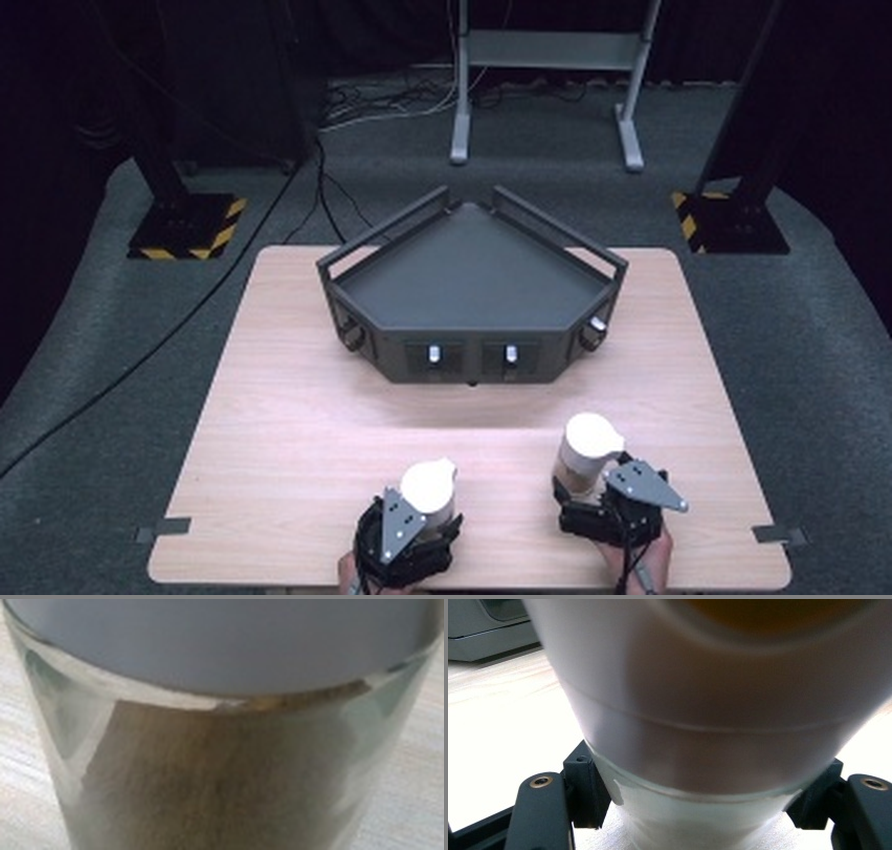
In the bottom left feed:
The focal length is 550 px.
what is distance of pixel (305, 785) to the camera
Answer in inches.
3.3

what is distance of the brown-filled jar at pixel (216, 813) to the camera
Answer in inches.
3.4

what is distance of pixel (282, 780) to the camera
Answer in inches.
3.2

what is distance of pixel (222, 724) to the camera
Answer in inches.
2.8

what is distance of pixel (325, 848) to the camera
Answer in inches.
4.2

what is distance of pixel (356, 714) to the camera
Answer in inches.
3.0

